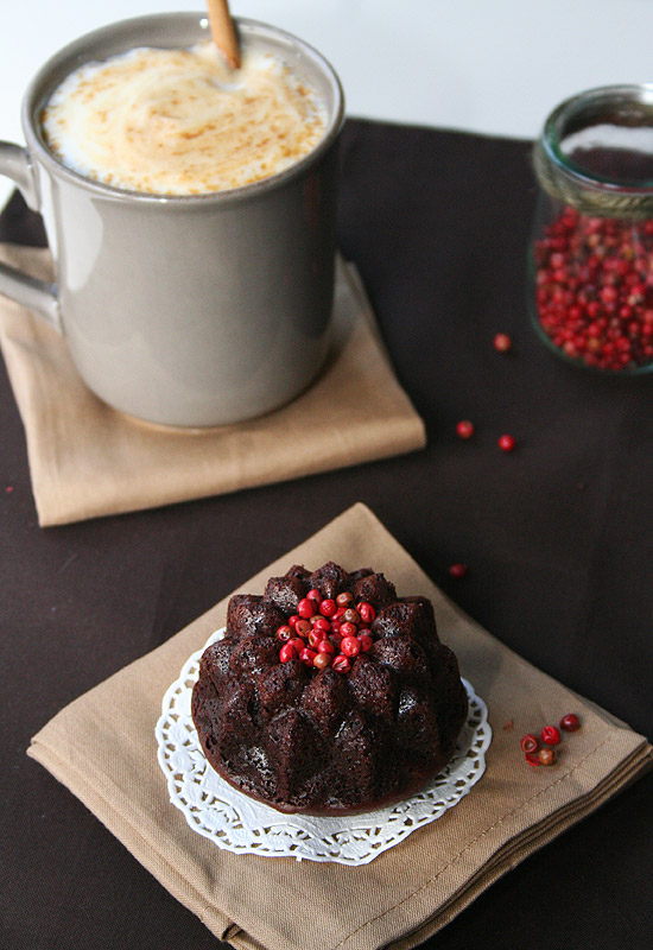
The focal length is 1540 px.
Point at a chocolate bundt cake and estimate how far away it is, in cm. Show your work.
Location: (328, 694)
Endpoints: (192, 698), (463, 689)
Size in the image = √((463 − 192)² + (698 − 689)²) = 271 px
Actual size ≈ 7.5 cm
Distance from the camera = focal length × actual size / size in the image = 1540 × 7.5 / 271 = 42.6 cm
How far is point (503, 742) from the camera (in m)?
0.452
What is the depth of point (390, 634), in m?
0.433
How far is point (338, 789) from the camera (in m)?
0.426
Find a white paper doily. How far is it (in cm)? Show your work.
Location: (300, 830)
Endpoints: (167, 780), (455, 804)
Size in the image = √((455 − 167)² + (804 − 780)²) = 289 px
Actual size ≈ 8.1 cm
Distance from the camera = focal length × actual size / size in the image = 1540 × 8.1 / 289 = 43.2 cm
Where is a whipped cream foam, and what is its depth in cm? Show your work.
Location: (182, 120)
Endpoints: (42, 122), (327, 118)
Size in the image = √((327 − 42)² + (122 − 118)²) = 285 px
Actual size ≈ 9.0 cm
Distance from the camera = focal length × actual size / size in the image = 1540 × 9.0 / 285 = 48.6 cm
